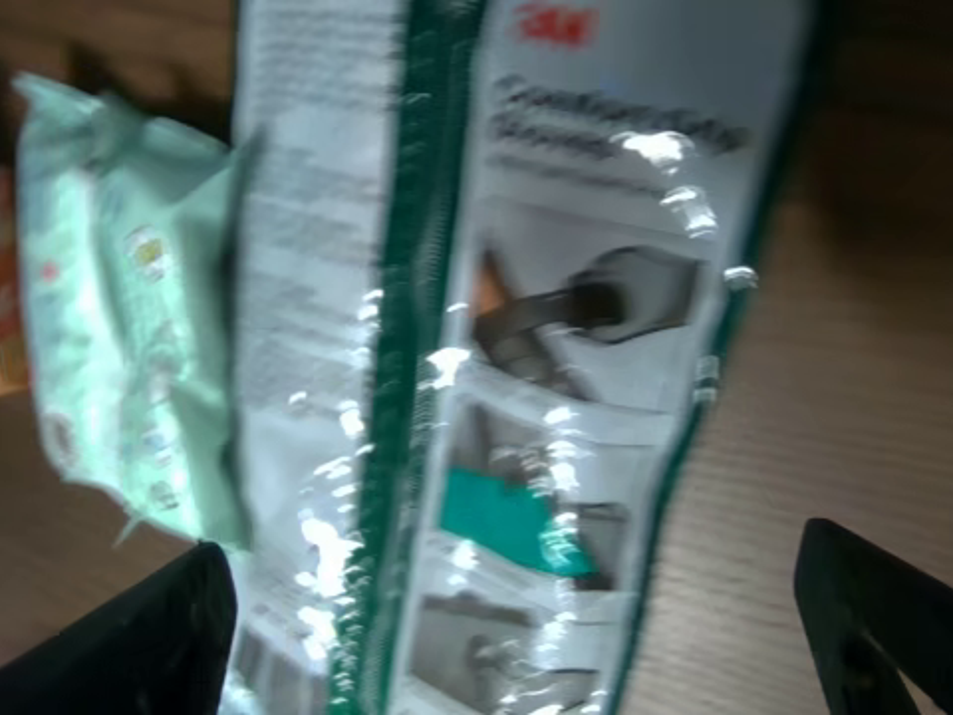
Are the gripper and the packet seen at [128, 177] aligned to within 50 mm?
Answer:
No.
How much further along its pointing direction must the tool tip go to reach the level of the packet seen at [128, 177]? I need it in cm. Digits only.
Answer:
8.8
